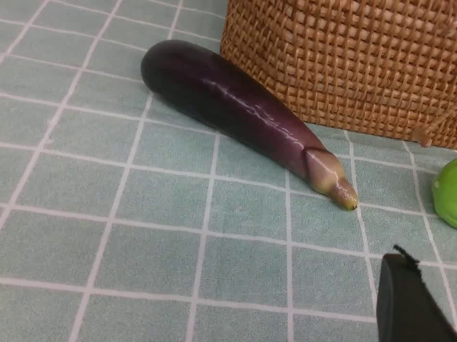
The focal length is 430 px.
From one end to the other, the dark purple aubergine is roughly 15.0 centimeters.
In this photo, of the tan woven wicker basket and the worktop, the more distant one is the tan woven wicker basket.
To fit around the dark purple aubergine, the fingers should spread 3.8 centimeters.
